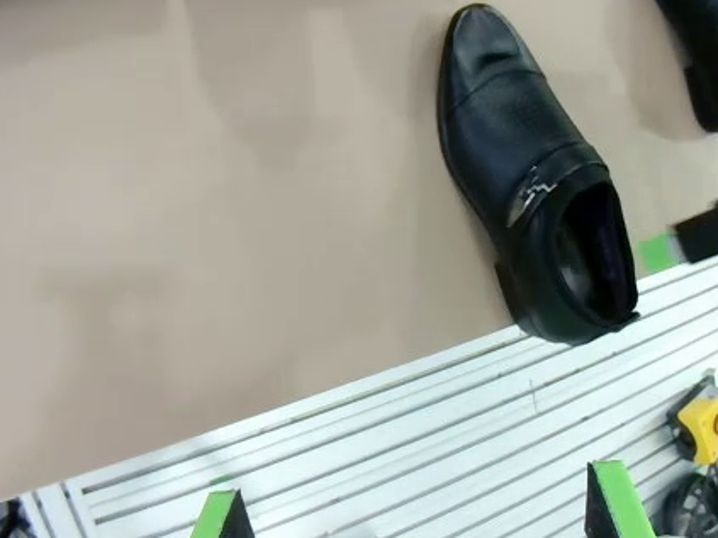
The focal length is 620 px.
**Question:** Estimate the distance that separates the surface at (102, 61) and the surface at (489, 493). Reply in plain English.
**Answer:** Roughly 22.0 inches.

**Question:** Guess how far the surface at (489, 493) is from the lens. Reply in plain English.
**Answer:** 24.8 inches or so.

**Question:** Between the surface at (172, 177) and the surface at (272, 104), what's the distance? Reply in plain English.
**Answer:** About 3.4 inches.

**Question:** Please report the distance between the lens and the surface at (133, 56). Reply in plain English.
**Answer:** 15.4 inches from the camera.

**Question:** Work out how far the surface at (213, 0) is from the camera's viewpoint. Reply in plain English.
**Answer:** Roughly 16.1 inches from the viewpoint.

**Question:** From where this photo was taken, how far away is the surface at (172, 177)? Reply in plain English.
**Answer:** That's 15.7 inches.

